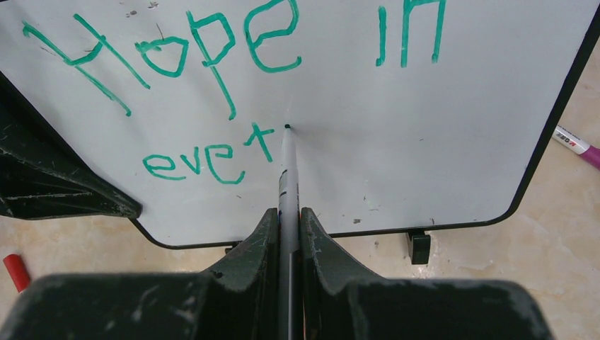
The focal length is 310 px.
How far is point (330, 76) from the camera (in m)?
0.159
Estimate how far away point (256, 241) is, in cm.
9.5
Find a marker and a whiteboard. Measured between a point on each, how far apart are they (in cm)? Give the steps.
Marker: pixel (576, 142), depth ≈ 23.8 cm
Whiteboard: pixel (411, 85), depth ≈ 16.1 cm
Offset across the image ≈ 16.1 cm
Depth offset = 23.8 − 16.1 = 7.7 cm
Total distance = √(offset across the image² + depth offset²) = √(16.1² + 7.7²) = 17.8 cm
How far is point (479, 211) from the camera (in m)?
0.229
